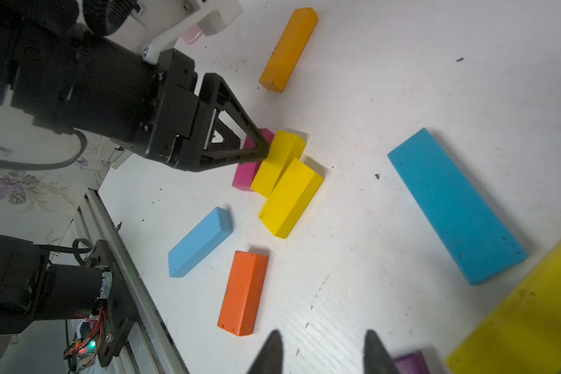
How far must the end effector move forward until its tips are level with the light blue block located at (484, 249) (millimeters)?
45
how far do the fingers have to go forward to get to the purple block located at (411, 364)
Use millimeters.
20
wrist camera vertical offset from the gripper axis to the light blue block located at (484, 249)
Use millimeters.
8 up
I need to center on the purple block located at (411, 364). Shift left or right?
right
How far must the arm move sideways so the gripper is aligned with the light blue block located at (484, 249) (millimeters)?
86 to the right
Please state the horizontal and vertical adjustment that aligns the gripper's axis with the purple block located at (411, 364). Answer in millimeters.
49 to the right, then 43 down
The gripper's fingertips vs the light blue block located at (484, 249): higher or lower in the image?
lower
